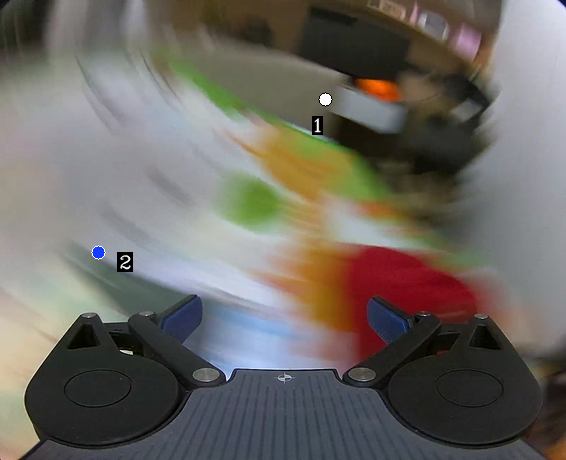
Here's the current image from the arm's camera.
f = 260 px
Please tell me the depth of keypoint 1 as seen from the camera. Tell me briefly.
118.5 centimetres.
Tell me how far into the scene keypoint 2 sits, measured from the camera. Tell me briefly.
The camera is 26.8 centimetres from keypoint 2.
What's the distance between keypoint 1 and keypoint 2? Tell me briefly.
They're about 123.1 centimetres apart.
